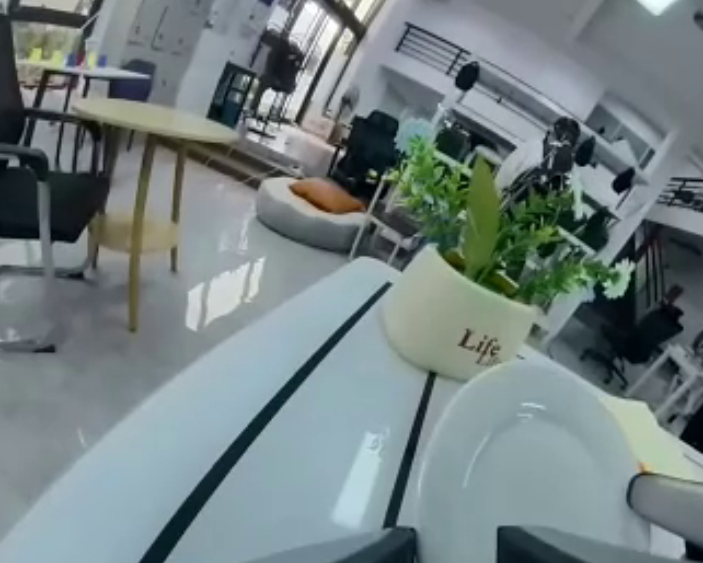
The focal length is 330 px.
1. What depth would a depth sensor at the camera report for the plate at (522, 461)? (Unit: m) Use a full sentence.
From the lens, the plate at (522, 461) is about 0.11 m away.
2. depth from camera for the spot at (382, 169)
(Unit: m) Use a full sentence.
Looking through the camera, the spot at (382, 169) is about 3.33 m away.
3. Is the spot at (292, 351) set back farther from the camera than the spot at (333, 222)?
no
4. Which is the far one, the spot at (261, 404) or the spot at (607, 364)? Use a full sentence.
Of the spot at (261, 404) and the spot at (607, 364), the one sitting further away is the spot at (607, 364).
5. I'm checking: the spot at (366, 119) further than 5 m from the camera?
no
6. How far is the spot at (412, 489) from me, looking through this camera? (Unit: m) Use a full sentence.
The spot at (412, 489) appears at a camera distance of 0.14 m.
